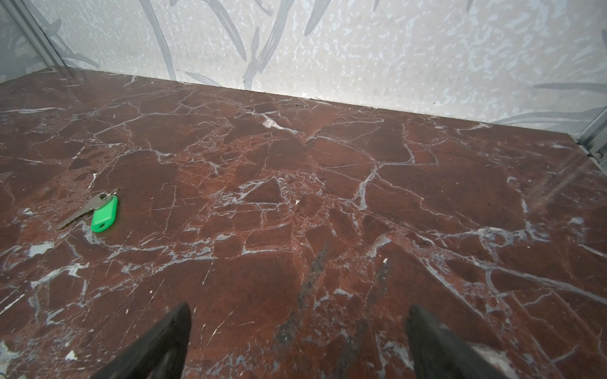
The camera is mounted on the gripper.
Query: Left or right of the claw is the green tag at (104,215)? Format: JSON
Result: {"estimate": "left"}
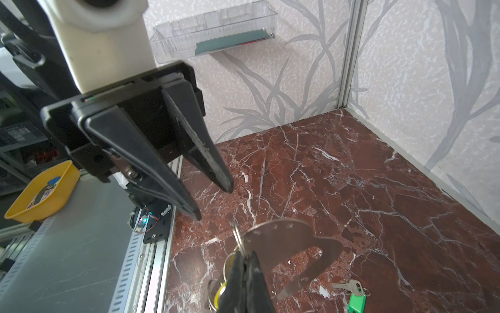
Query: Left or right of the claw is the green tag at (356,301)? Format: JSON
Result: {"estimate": "right"}
